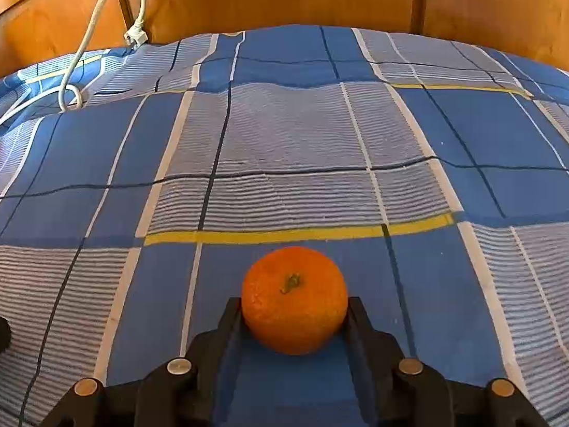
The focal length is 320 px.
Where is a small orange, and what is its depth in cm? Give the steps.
Pixel: (293, 288)
Edges: (255, 336), (331, 260)
Size in the image = √((331 − 255)² + (336 − 260)²) = 107 px
Actual size ≈ 3.7 cm
Depth = focal length × actual size / size in the image = 320 × 3.7 / 107 = 11.1 cm
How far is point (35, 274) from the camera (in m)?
0.144
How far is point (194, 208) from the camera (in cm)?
17.2
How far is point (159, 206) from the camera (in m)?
0.175
